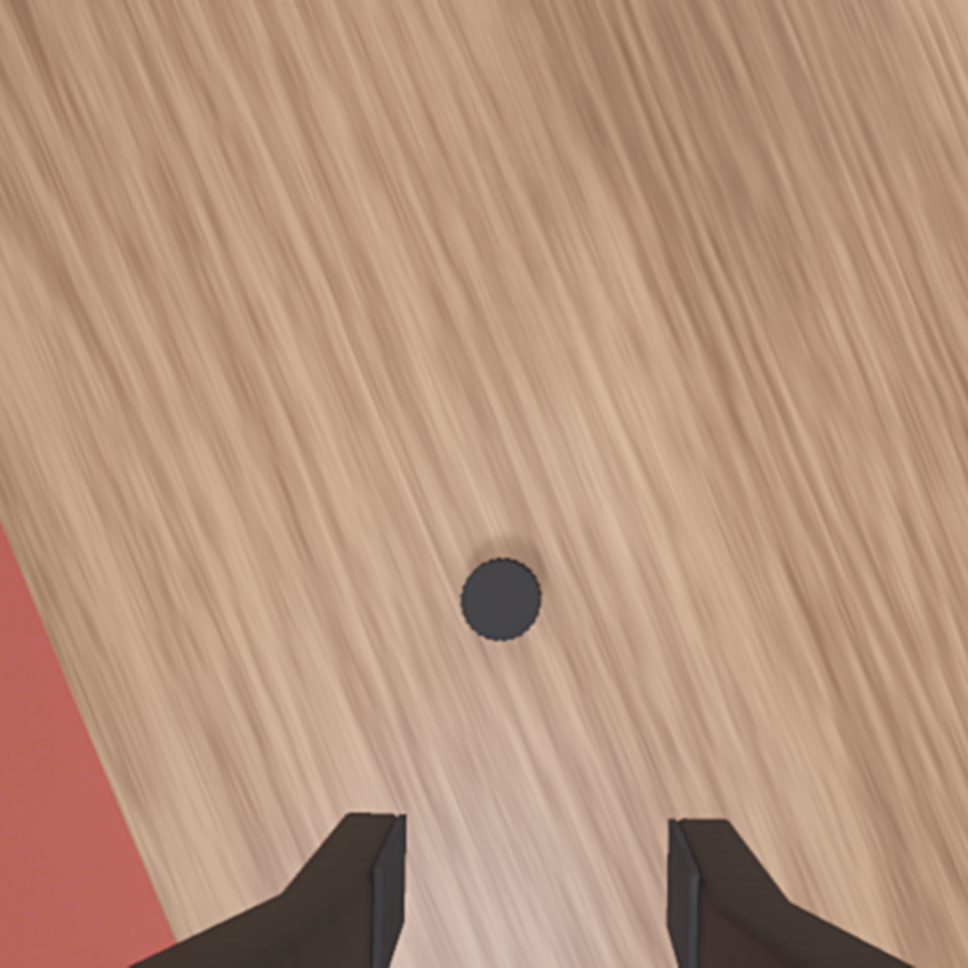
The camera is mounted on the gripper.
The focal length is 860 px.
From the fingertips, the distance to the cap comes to 14.0 centimetres.
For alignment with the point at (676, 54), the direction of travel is right.
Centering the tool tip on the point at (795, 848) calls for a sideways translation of 8.6 centimetres right.
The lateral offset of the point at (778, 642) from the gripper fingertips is 8.0 centimetres right.
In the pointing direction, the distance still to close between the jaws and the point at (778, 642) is 14.7 centimetres.
